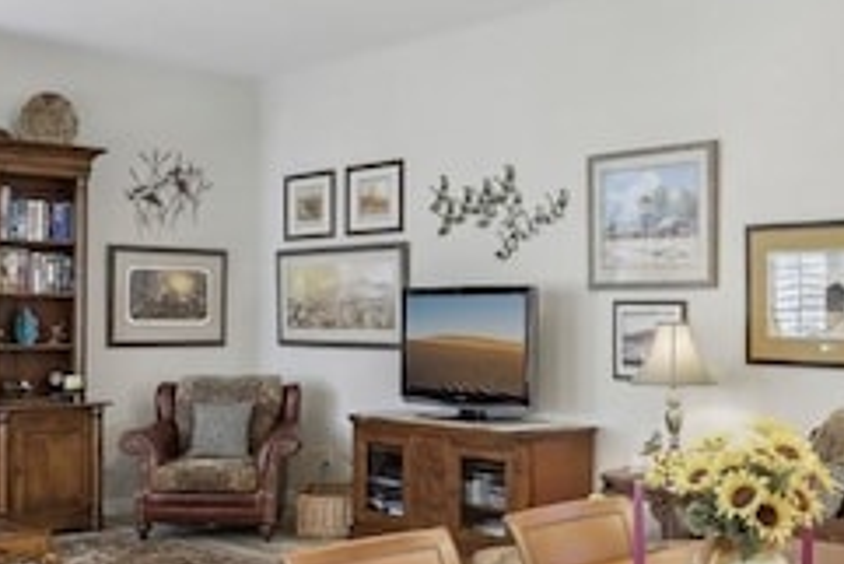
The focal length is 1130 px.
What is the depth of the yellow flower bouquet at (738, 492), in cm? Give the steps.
Edge pixels: (645, 482), (833, 482)
Real span ≈ 31.3 cm
Span in pixels = 833 − 645 = 188 px
Depth = focal length × real span ÷ span in pixels = 1130 × 31.3 ÷ 188 = 188.1 cm
